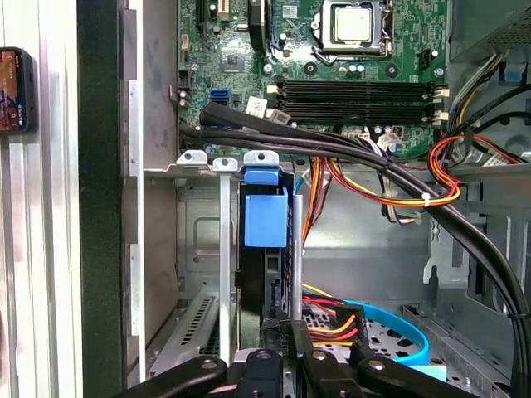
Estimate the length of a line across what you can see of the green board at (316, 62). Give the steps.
True size ≈ 24.2 cm
Edge pixels: (179, 62), (444, 62)
Size in the image = 444 - 179 = 265 px
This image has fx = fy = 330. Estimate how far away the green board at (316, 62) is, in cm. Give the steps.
Depth = focal length × true size / size in the image = 330 × 24.2 / 265 = 30.1 cm
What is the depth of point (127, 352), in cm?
15.4
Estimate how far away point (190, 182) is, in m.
0.314
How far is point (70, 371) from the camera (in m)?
0.329
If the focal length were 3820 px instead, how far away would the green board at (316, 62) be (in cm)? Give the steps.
Depth = focal length × true size / size in the image = 3820 × 24.2 / 265 = 348.8 cm
